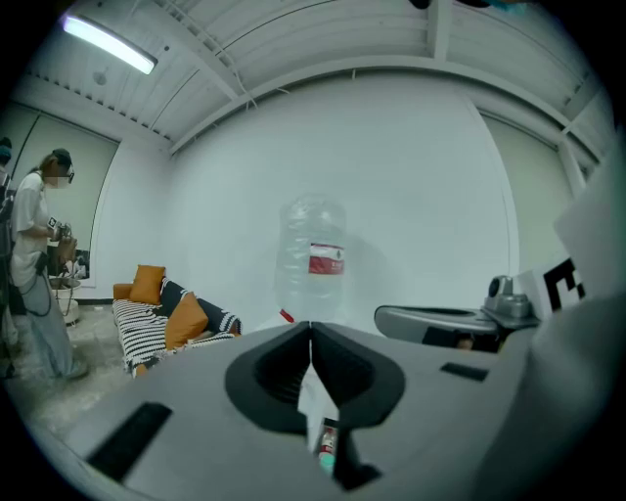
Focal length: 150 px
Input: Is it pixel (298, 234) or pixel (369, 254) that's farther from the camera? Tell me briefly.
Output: pixel (369, 254)
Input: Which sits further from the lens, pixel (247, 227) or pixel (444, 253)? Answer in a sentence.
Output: I think pixel (247, 227).
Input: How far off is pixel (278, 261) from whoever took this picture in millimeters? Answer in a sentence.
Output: That's 542 millimetres.
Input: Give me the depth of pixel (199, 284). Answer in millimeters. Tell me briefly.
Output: 1108 millimetres or so.
